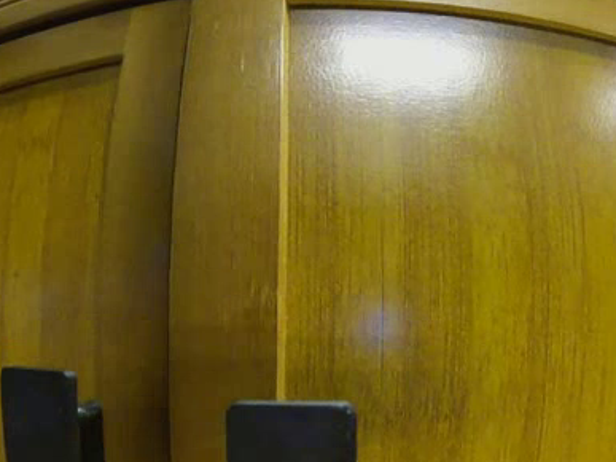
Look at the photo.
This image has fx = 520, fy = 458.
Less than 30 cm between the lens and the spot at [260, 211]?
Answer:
Yes
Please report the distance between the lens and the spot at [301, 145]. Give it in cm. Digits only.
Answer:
16.7
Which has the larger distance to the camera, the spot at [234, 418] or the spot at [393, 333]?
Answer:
spot at [393, 333]
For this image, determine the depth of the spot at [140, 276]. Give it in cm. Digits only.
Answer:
17.7
